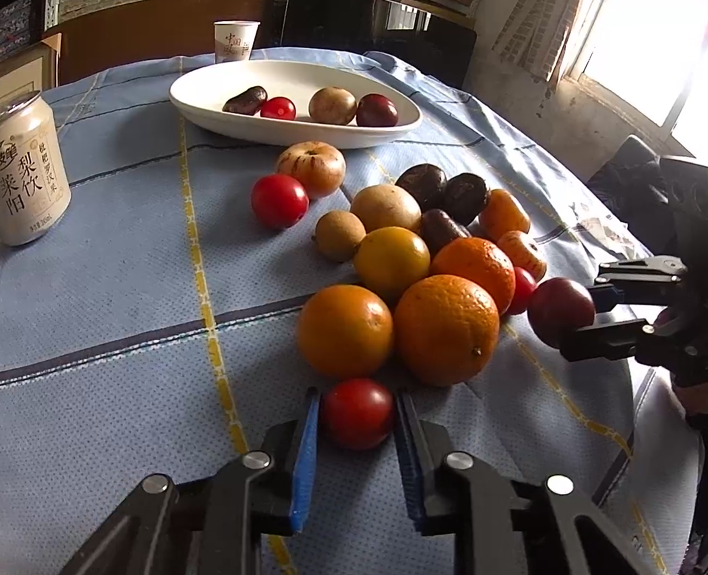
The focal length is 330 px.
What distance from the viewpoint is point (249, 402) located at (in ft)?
0.392

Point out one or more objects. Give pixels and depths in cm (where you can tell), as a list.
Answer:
- pale drink can (21,171)
- white bowl (188,95)
- paper cup (235,41): 38.0 cm
- small red tomato (359,413): 10.2 cm

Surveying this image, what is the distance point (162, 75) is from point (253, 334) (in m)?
0.505

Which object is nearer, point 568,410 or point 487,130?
point 568,410

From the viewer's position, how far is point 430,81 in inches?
22.70

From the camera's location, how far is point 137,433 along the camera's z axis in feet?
0.321

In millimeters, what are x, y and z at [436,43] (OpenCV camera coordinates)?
(380, -1170, 1234)

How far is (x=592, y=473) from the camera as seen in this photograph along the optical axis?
11.4 cm

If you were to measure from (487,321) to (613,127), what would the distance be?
154.0 cm

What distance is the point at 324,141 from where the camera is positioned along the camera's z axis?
232mm

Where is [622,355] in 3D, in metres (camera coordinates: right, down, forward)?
(0.132, 0.030, 0.123)

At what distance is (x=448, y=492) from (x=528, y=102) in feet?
5.729

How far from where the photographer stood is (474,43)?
1278mm

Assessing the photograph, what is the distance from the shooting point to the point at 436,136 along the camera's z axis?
0.370 m

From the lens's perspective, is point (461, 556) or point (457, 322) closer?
point (461, 556)

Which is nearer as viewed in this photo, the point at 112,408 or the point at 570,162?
the point at 112,408

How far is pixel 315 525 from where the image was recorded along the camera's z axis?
0.091 m
